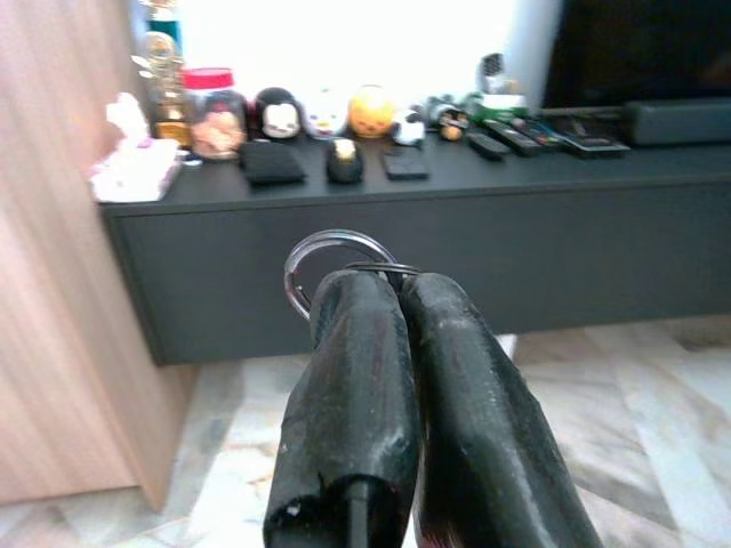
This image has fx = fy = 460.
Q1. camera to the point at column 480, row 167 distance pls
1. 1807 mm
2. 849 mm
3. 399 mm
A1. 2. 849 mm

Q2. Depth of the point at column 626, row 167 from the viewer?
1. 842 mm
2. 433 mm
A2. 1. 842 mm

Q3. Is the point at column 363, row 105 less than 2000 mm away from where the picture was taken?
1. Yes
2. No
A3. 1. Yes

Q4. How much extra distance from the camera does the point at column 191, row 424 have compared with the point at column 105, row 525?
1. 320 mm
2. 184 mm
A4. 2. 184 mm

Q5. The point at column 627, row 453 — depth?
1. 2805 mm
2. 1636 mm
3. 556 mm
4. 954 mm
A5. 4. 954 mm

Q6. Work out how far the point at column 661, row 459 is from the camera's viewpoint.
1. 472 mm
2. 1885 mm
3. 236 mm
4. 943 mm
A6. 4. 943 mm

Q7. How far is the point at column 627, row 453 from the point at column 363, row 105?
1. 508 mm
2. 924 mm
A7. 2. 924 mm

